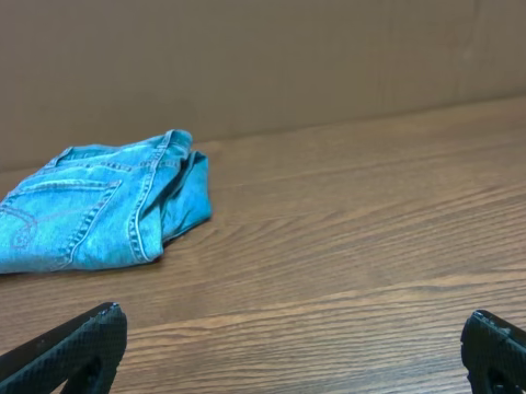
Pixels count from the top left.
Prompt: Splitting the photo into two halves along a vertical line through the gripper, is the back pocket missing from the right or left part?
Response: right

Prompt: Which way should the light blue garment at (x=114, y=198) slide to reach the nearer side edge of the photo, right or left?
Response: left

Prompt: Does the back pocket come before or after the image centre in a right-to-left scan?
Response: after

